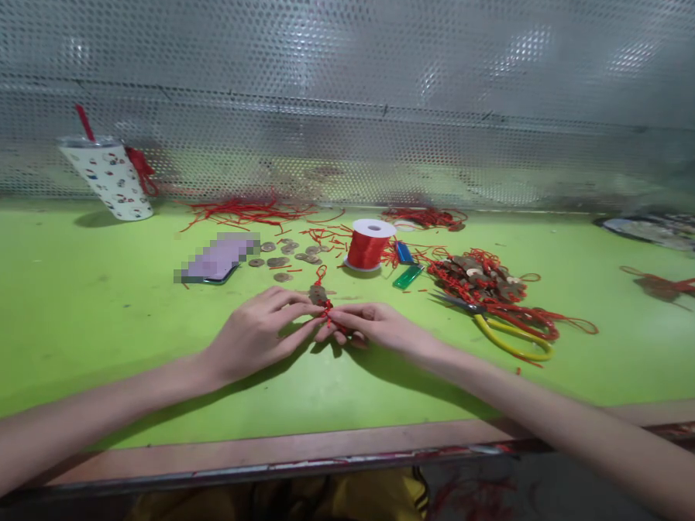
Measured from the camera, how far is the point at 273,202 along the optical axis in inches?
23.85

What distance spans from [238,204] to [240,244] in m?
0.225

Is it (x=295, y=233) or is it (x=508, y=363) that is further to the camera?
(x=295, y=233)

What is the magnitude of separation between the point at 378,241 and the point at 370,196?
449 millimetres

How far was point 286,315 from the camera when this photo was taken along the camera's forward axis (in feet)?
0.746

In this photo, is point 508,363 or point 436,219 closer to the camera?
point 508,363

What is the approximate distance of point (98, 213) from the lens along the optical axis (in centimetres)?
48.1

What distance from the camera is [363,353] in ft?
0.881

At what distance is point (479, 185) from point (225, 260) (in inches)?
37.83

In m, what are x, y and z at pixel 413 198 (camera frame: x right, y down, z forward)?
(0.204, -0.255, 0.792)

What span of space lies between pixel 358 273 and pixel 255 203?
0.378 metres

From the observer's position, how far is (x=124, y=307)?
0.955 ft

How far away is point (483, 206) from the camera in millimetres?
808

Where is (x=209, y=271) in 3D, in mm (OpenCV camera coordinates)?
(-215, 22, 360)

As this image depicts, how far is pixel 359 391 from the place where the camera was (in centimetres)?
23.9

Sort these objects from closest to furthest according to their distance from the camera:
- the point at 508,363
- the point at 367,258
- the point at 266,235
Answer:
1. the point at 508,363
2. the point at 367,258
3. the point at 266,235

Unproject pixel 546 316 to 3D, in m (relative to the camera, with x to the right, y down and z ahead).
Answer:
(0.283, 0.108, 0.375)

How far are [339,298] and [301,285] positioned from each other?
0.065 meters

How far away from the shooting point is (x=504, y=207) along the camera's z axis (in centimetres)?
81.6

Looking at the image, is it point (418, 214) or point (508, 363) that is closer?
point (508, 363)

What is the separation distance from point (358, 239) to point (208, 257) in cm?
24.9

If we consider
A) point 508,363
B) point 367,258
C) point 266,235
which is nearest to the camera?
point 508,363

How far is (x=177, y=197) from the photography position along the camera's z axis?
55.2cm
